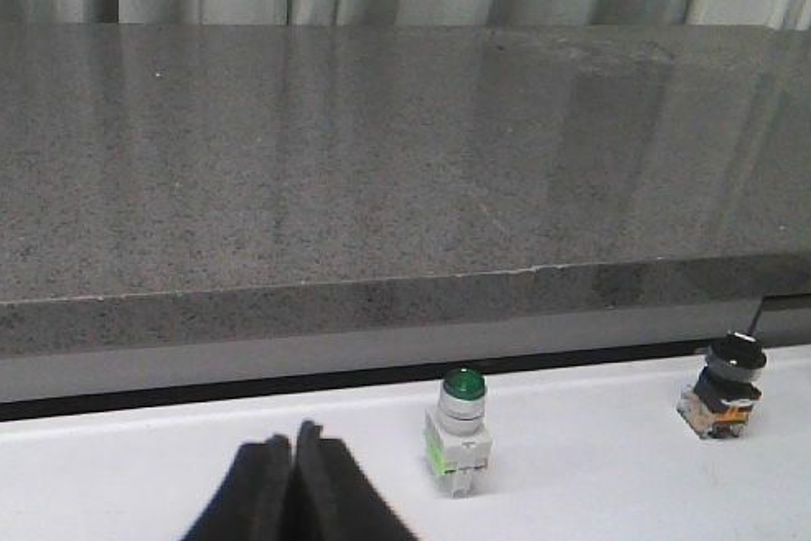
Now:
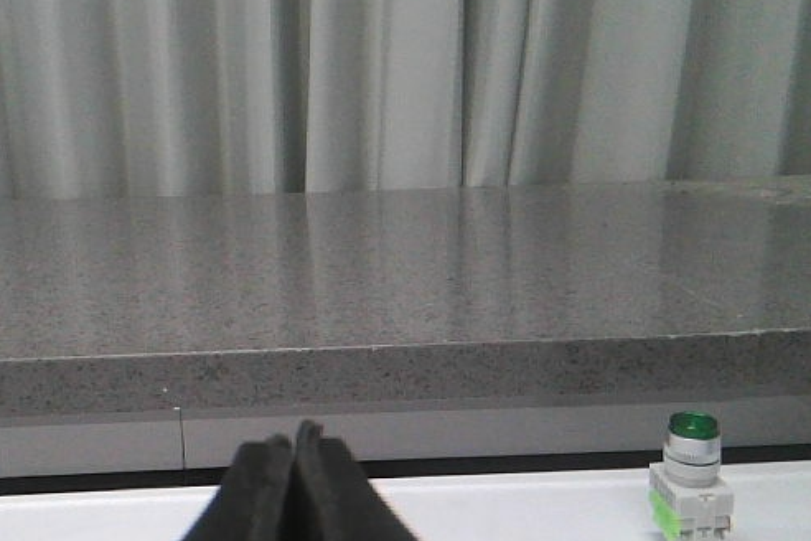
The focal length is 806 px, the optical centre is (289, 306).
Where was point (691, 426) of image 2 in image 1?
[462, 388]
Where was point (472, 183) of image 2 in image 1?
[299, 19]
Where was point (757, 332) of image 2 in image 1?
[534, 269]
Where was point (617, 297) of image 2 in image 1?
[418, 216]
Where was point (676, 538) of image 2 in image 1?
[441, 474]
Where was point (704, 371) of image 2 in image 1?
[484, 304]
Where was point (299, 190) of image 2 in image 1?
[111, 18]
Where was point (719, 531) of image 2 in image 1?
[477, 468]
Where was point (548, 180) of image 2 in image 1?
[375, 19]
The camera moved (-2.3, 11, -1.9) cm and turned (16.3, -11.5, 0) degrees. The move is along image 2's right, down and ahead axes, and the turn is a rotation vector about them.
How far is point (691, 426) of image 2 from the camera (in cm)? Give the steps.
Same point in image 1: (462, 388)
Lens distortion: small
With the camera's turn undone = (462, 388) rotated by (-16.3, 11.5, 0) degrees = (664, 649)
Parallax in y = 649 - 426 = 223 px
Pixels from centre = 649 - 306 = 343 px
Depth = (focal length · move down - pixels from centre · move ahead) / parallax = (806 · 11 - 343 · (-1.9)) / 223 = (8866 - (-651.7)) / 223 = 9517.7 / 223 = 42.7 cm
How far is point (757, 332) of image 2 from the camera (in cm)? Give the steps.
Same point in image 1: (534, 269)
Lens distortion: small
With the camera's turn undone = (534, 269) rotated by (-16.3, 11.5, 0) degrees = (737, 510)
Parallax in y = 510 - 332 = 178 px
Pixels from centre = 510 - 306 = 204 px
Depth = (focal length · move down - pixels from centre · move ahead) / parallax = (806 · 11 - 204 · (-1.9)) / 178 = (8866 - (-387.6)) / 178 = 9253.6 / 178 = 52.0 cm
